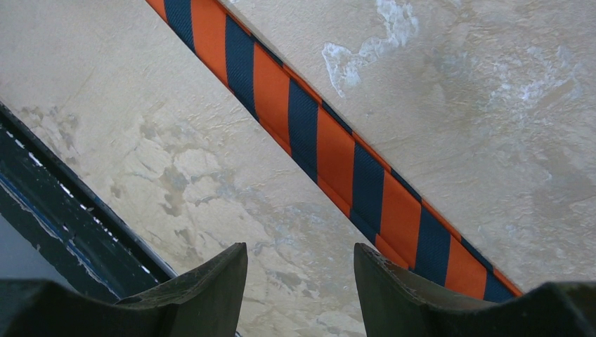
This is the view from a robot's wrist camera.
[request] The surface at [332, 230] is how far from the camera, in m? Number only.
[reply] 0.224
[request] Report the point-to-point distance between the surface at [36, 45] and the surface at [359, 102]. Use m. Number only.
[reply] 0.284
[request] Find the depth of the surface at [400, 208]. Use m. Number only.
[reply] 0.195
